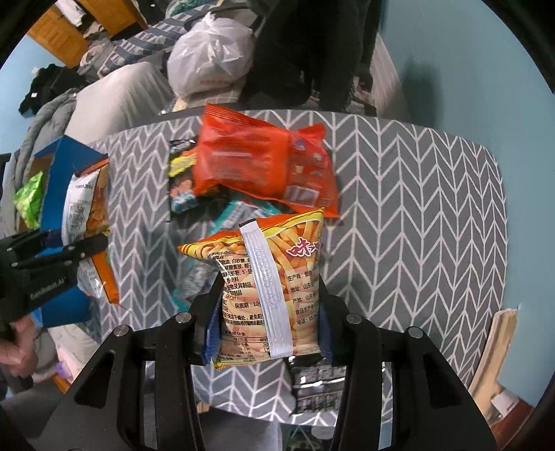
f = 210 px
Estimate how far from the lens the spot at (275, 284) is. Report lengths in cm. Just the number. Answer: 8.3
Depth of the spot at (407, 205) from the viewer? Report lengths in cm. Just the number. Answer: 20.5
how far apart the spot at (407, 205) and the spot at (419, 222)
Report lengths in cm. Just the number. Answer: 2.4
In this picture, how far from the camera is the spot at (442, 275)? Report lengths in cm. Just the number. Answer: 18.3
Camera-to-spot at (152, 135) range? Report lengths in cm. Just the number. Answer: 28.7
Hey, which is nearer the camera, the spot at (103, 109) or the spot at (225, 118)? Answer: spot at (225, 118)
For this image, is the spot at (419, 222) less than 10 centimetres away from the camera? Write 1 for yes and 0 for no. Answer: 0
